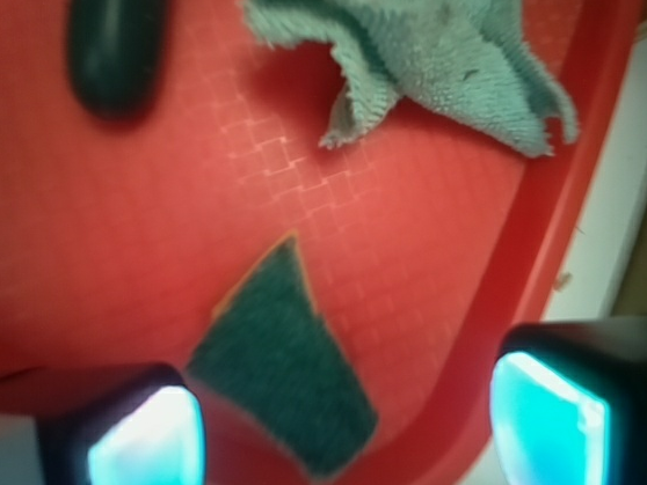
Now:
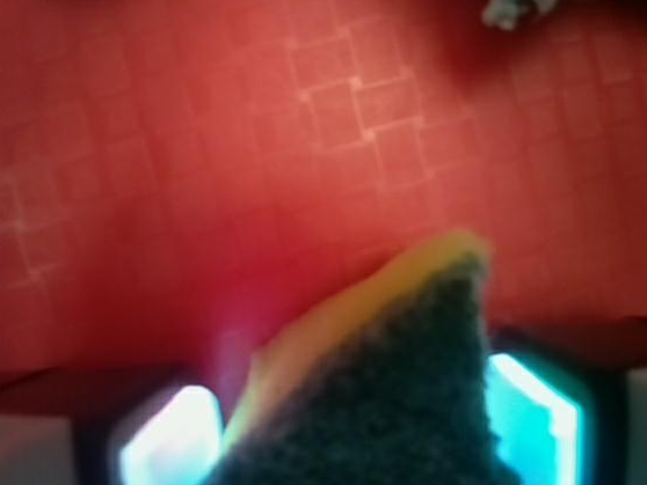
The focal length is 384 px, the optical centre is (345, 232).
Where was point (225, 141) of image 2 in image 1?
[203, 207]
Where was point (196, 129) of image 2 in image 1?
[188, 202]
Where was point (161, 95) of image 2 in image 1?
[169, 187]
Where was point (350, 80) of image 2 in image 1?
[264, 171]
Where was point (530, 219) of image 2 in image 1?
[364, 231]
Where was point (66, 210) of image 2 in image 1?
[121, 249]
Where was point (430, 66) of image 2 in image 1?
[303, 160]
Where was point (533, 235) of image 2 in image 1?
[367, 239]
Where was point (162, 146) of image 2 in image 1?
[171, 212]
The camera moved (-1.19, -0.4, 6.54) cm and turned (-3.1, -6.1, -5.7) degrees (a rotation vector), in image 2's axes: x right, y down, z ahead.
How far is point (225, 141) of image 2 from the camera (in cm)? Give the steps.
In image 1: (203, 207)
Lens distortion: small
Corrected for the turn = (203, 207) rotated by (3.1, 6.1, 5.7) degrees = (251, 176)
Shift in y = 176 - 141 = 35 px
Pixels from centre = 176 - 232 = -56 px
Depth = (focal length * move down - pixels from centre * move ahead) / shift = (384 * (-0.4) - (-56) * 6.54) / 35 = (-153.6 - (-366.24)) / 35 = 212.64 / 35 = 6.1 cm
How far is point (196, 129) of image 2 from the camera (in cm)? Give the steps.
In image 1: (188, 202)
Lens distortion: small
Corrected for the turn = (188, 202) rotated by (3.1, 6.1, 5.7) degrees = (238, 169)
Shift in x = 238 - 196 = 42 px
Pixels from centre = 238 - 345 = -107 px
Depth = (focal length * move right - pixels from centre * move ahead) / shift = (384 * (-1.19) - (-107) * 6.54) / 42 = (-456.96 - (-699.78)) / 42 = 242.82 / 42 = 5.8 cm
